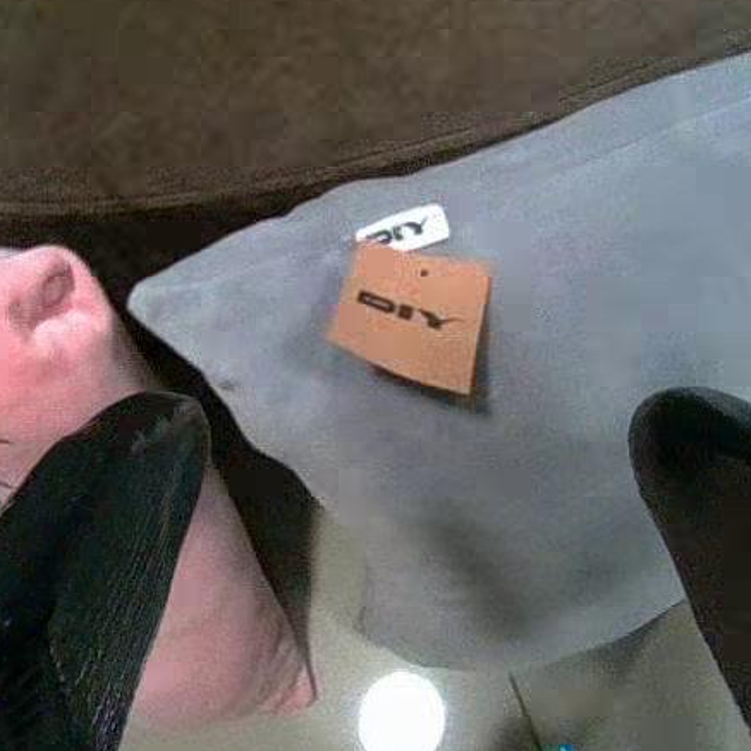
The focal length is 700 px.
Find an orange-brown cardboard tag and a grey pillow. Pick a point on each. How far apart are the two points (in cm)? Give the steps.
Orange-brown cardboard tag: pixel (409, 315), depth ≈ 21.0 cm
Grey pillow: pixel (707, 229), depth ≈ 22.0 cm
Offset in the image plane ≈ 9.9 cm
Depth offset = 22.0 - 21.0 = 1.0 cm
Total distance = √(offset in the image plane² + depth offset²) = √(9.9² + 1.0²) = 10.0 cm
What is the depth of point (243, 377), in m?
0.231
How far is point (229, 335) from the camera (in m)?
0.230
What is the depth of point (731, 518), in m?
0.080
